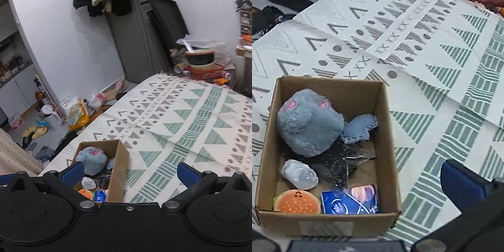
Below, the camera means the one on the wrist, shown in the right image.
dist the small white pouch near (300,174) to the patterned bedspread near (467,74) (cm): 41.7
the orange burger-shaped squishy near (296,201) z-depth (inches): 13.9
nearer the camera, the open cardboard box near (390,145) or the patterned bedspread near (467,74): open cardboard box
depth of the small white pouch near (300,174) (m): 0.374
